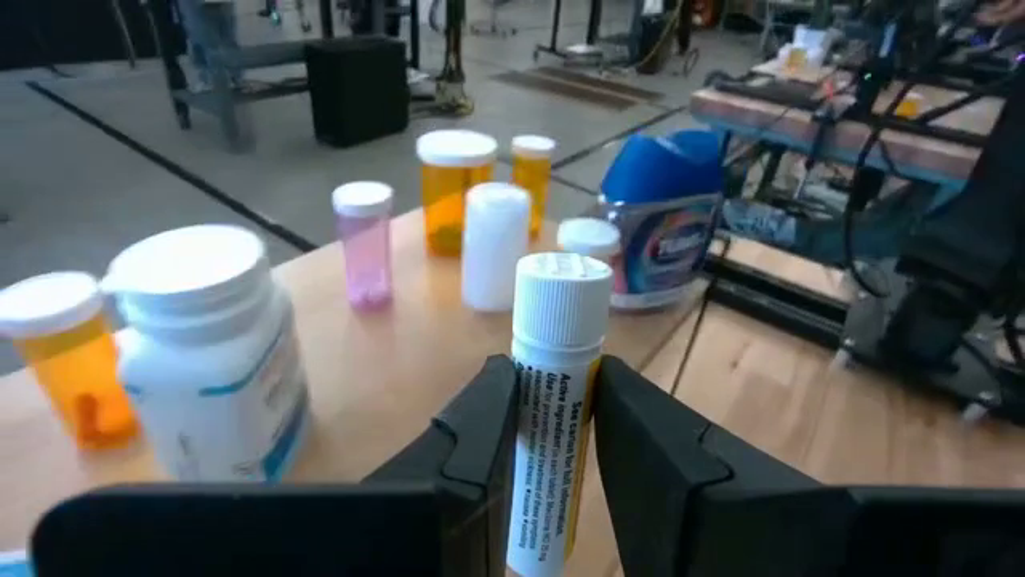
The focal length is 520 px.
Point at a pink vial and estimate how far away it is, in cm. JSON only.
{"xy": [367, 241], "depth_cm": 24.9}
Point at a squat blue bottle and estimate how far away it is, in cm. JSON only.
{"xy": [673, 217], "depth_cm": 25.2}
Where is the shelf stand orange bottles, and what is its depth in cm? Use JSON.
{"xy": [454, 183], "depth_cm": 29.4}
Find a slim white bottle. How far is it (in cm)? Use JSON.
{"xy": [551, 377], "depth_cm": 10.0}
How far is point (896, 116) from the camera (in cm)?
132.2
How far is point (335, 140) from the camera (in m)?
2.990
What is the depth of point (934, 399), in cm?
46.7
